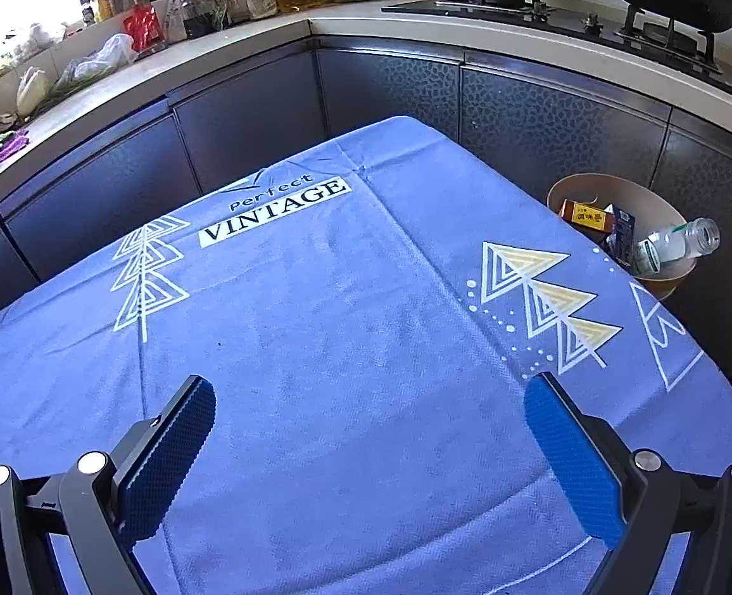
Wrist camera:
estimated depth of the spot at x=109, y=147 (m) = 0.550
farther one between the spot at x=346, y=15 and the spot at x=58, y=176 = spot at x=346, y=15
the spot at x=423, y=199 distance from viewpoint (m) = 0.389
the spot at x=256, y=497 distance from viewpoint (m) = 0.223
